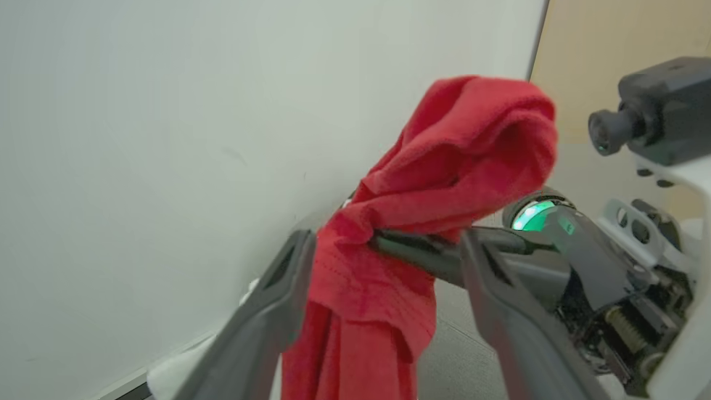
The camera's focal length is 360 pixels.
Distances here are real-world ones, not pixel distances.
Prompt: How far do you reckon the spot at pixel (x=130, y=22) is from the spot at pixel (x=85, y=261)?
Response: approx. 34.3 cm

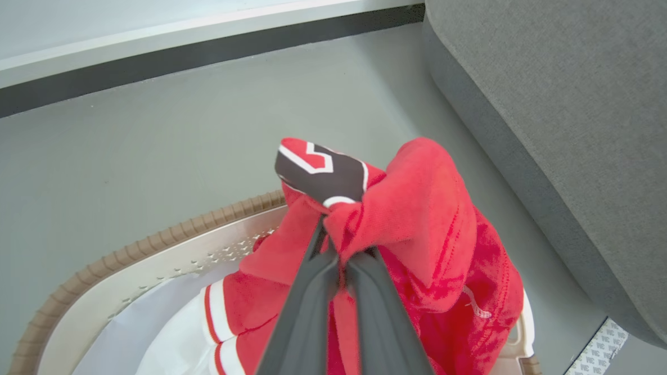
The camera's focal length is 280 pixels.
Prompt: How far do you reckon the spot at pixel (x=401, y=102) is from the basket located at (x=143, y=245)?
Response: approx. 42.0 cm

